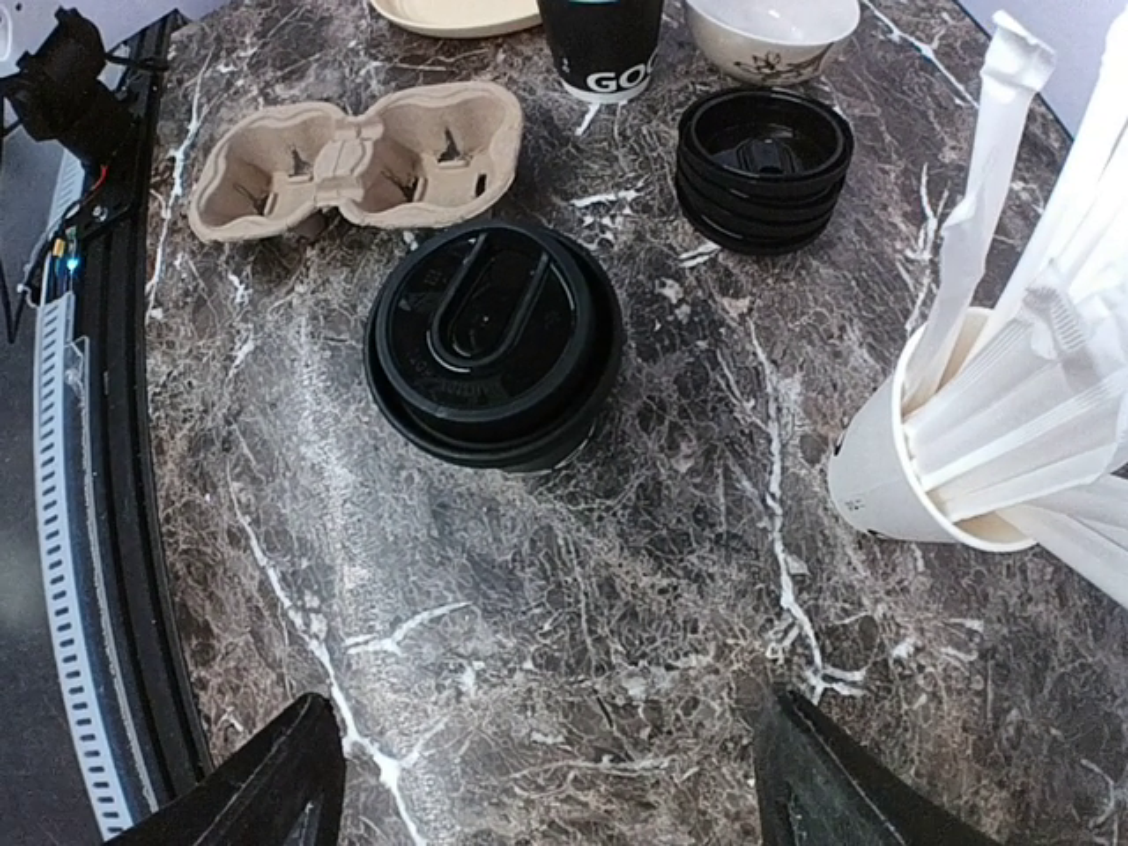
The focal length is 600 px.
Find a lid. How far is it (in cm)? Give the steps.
Pixel: (483, 330)
Endpoints: (376, 332), (593, 332)
Size in pixels = 593 − 376 = 217 px
Actual size ≈ 7.0 cm
Depth = focal length × actual size / size in pixels = 600 × 7.0 / 217 = 19.4 cm
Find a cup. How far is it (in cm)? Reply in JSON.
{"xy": [601, 39], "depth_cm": 29.3}
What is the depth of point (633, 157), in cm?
33.8
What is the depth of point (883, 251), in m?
0.305
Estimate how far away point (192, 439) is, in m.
0.326
